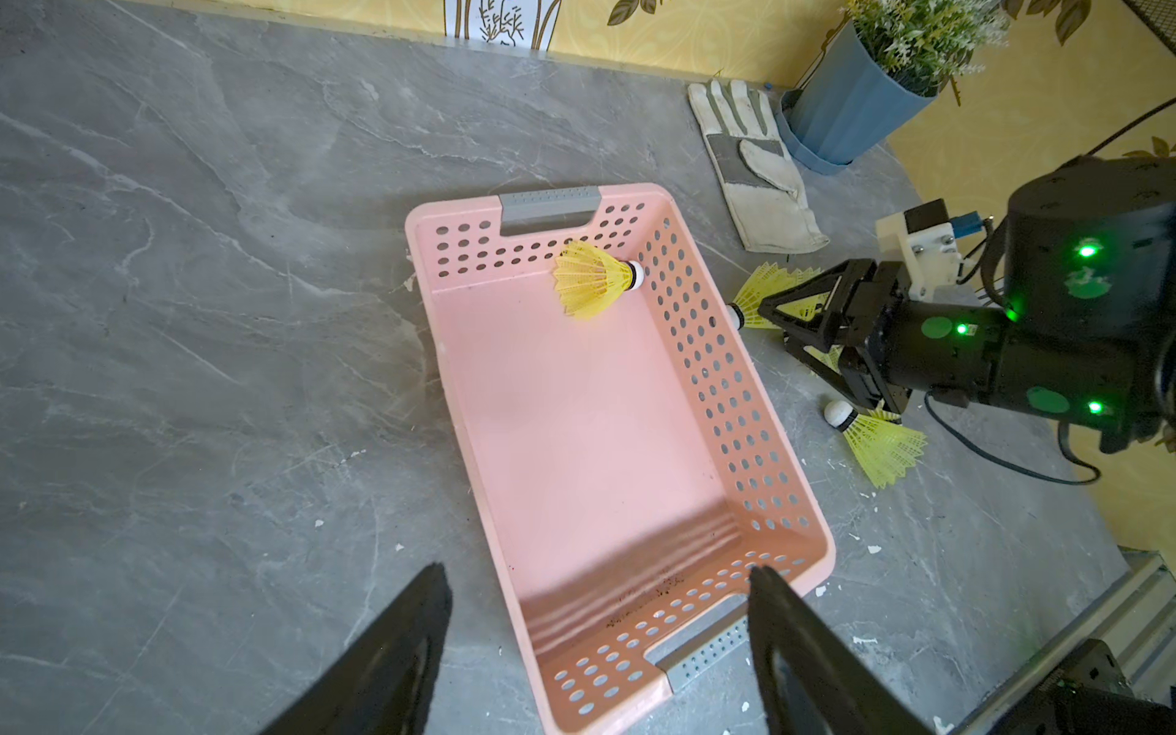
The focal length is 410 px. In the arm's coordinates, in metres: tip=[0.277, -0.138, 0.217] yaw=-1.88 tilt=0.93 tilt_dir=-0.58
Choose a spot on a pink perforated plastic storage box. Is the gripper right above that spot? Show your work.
Pink perforated plastic storage box: at (639, 481)
Going straight down, the gripper lands at: (505, 568)
Offset right in the picture ≈ 0.115 m
Offset up in the picture ≈ 0.055 m
Picture right, in the arm's axes = (cos(yaw), sin(yaw)) = (cos(-1.88), sin(-1.88)) = (-0.304, -0.953)
Picture up, in the arm's axes = (-sin(yaw), cos(yaw)) = (0.953, -0.304)
Move = offset right × picture right + offset up × picture up = 0.115 × (-0.304, -0.953) + 0.055 × (0.953, -0.304) = (0.017, -0.126) m
New position = tip + move = (0.277, -0.138) + (0.017, -0.126) = (0.294, -0.264) m
Length of the move = √(0.017² + (-0.126)²) = 0.127 m
Lined up (within 0.02 m)? 0.127 ≥ 0.02, so no
